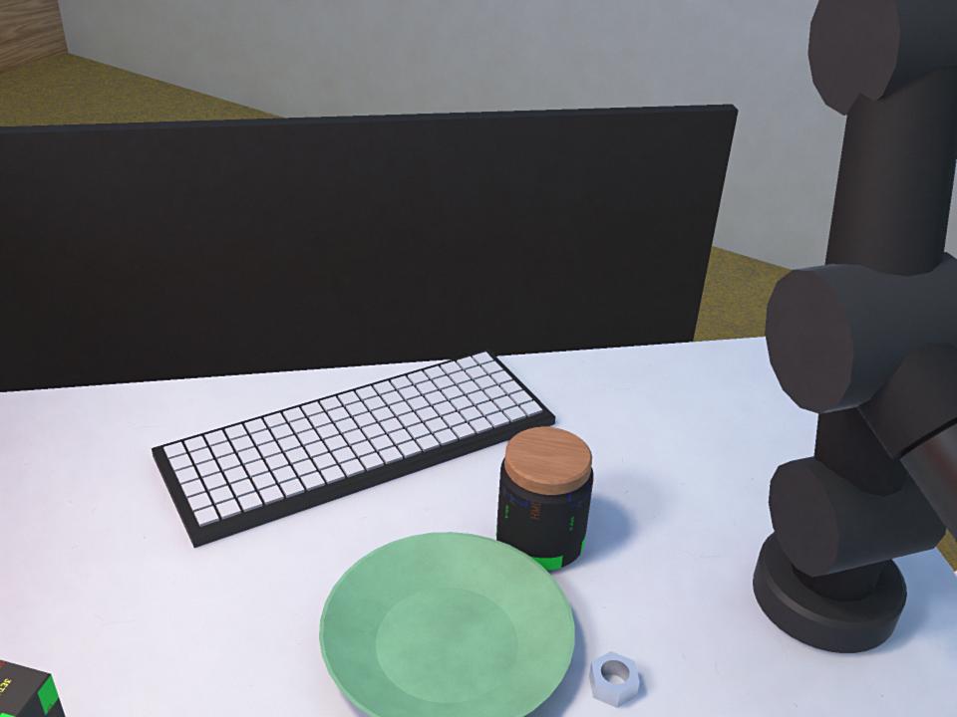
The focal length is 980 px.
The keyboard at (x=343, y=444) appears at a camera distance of 90.8 cm.
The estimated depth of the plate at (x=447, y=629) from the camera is 75.5 cm.
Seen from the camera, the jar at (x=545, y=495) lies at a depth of 76.4 cm.
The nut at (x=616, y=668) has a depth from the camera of 72.7 cm.
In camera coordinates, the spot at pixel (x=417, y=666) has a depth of 72.6 cm.
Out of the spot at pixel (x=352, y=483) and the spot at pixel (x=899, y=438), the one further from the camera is the spot at pixel (x=352, y=483).
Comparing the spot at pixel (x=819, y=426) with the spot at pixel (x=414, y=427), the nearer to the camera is the spot at pixel (x=819, y=426).
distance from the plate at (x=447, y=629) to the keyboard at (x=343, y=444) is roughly 22.4 cm
